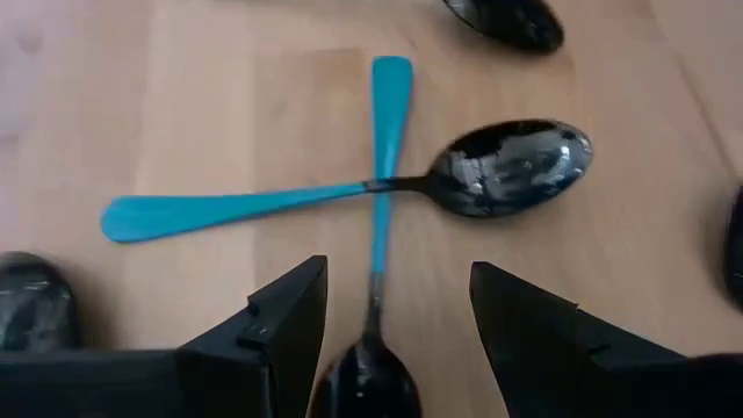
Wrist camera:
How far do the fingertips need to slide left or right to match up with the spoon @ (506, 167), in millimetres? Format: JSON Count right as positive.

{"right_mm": 33}

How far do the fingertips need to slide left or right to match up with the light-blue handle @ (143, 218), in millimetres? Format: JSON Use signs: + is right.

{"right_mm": -96}

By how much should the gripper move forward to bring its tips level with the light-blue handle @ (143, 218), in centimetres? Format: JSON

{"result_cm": 3.2}

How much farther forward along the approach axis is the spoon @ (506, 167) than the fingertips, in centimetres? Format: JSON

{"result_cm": 2.4}

